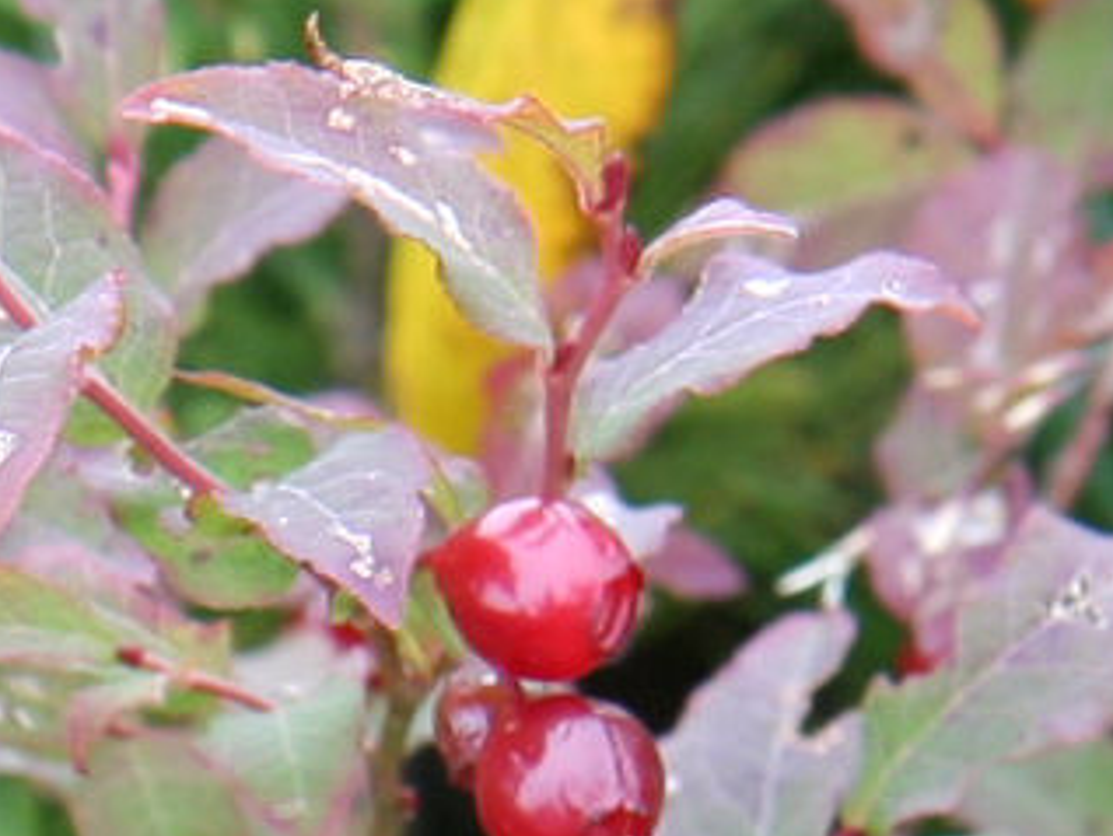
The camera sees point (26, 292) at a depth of 167 mm.
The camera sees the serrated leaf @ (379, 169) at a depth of 160 mm.
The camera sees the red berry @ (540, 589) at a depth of 161 mm.
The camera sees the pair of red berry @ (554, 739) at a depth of 166 mm.
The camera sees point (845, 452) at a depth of 289 mm.
